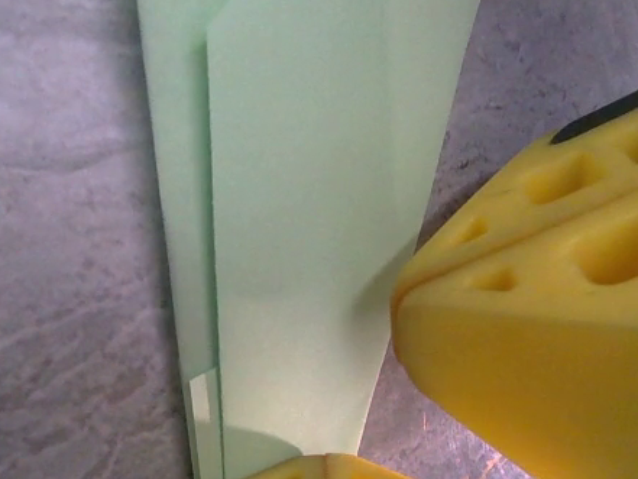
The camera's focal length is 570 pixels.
Query: Where along the depth axis is the spot at 560,446, counting from the camera?
Result: Roughly 2.5 inches.
Query: Distance of the spot at 414,73 from the lens?
Result: Roughly 3.7 inches.
Query: Quick one: depth of the spot at 44,291?
Result: Roughly 2.4 inches.
